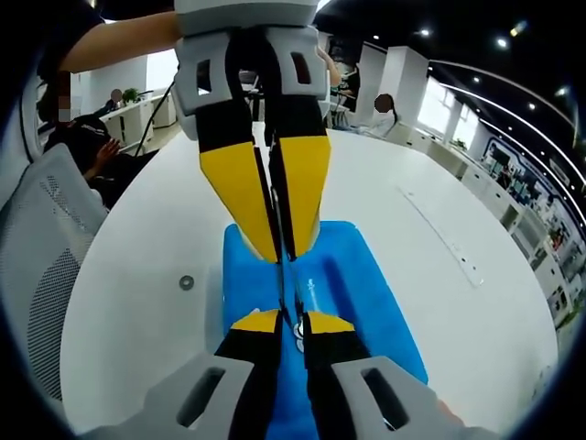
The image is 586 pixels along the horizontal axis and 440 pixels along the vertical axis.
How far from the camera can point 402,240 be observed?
0.26 m

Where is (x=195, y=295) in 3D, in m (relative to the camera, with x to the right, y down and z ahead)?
(-0.094, 0.067, 0.156)

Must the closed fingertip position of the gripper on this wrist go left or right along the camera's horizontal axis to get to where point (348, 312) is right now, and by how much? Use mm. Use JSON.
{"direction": "right", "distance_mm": 46}

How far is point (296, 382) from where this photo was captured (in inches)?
4.42

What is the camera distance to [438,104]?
3108mm

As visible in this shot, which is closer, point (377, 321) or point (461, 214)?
point (377, 321)

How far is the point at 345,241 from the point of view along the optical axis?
18.9 centimetres

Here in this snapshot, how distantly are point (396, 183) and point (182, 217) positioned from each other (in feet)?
1.48

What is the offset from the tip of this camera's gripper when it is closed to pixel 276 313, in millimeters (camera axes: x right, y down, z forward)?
(-14, -13, -29)

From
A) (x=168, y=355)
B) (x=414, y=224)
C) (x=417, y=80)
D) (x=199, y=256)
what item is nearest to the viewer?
(x=168, y=355)

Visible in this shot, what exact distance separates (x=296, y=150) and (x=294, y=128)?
1.0cm

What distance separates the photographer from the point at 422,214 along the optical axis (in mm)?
335

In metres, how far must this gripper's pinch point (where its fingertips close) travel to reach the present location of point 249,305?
0.06

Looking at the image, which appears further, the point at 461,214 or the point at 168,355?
the point at 461,214

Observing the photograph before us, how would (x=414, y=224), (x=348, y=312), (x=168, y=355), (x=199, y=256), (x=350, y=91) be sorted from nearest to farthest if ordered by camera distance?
(x=168, y=355) < (x=348, y=312) < (x=199, y=256) < (x=414, y=224) < (x=350, y=91)

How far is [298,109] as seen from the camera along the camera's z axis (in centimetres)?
7.3

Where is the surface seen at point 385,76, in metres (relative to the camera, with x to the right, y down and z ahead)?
(1.936, -3.187, 2.945)

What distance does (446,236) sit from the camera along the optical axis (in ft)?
0.97

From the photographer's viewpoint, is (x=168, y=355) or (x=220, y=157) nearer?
(x=220, y=157)

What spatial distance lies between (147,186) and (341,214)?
337 millimetres

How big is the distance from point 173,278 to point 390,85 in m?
4.55

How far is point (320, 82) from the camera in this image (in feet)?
0.24

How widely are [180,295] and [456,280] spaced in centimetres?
36.3

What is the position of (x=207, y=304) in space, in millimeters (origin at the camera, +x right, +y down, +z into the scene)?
(-80, 73, 153)

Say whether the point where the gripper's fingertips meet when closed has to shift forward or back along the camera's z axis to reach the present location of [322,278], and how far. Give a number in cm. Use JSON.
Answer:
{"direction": "forward", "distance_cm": 6.8}

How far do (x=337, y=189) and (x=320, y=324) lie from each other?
0.29 m

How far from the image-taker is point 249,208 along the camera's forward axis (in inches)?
2.68
